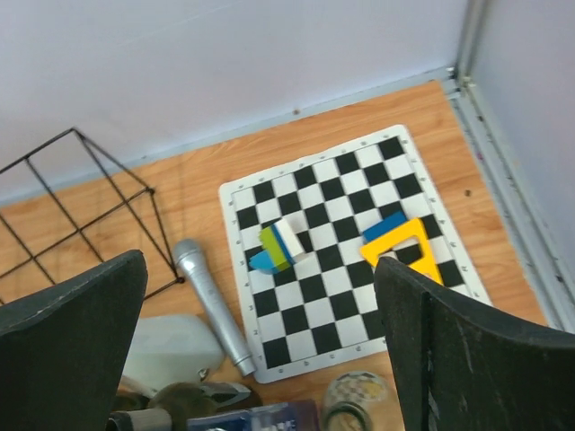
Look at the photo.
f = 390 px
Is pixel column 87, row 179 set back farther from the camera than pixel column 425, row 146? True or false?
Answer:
true
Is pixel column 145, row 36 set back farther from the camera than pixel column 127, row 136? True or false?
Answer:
false
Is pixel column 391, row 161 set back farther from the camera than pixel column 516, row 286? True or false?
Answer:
true
